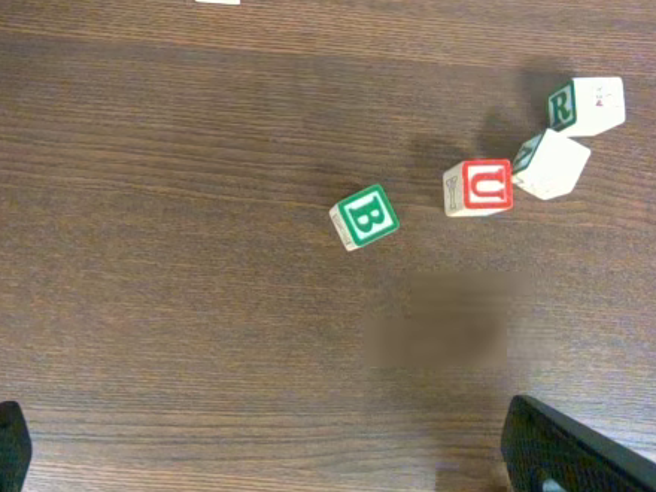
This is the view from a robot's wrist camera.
Query: What distance lies between the pale block at (x=588, y=103) and the tips of the gripper? (Unit: cm) Just the number.
Result: 31.3
